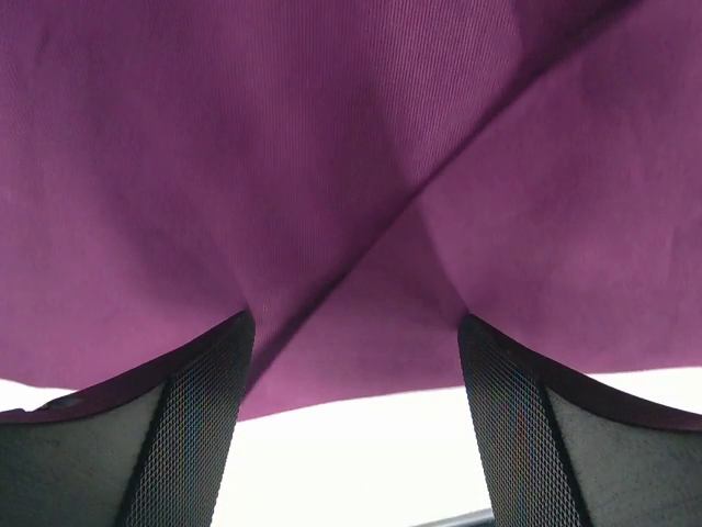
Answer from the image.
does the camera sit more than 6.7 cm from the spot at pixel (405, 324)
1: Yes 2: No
1
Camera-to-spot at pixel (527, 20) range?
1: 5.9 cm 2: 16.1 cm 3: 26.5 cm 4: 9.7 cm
4
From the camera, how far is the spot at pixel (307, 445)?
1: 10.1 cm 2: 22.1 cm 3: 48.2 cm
2
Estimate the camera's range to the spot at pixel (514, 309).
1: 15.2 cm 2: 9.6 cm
1
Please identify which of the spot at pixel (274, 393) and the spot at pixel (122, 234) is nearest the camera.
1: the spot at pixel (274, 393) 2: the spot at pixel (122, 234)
2
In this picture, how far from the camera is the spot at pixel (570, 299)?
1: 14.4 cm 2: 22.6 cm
1
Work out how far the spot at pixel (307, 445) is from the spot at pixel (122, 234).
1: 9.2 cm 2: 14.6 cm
2
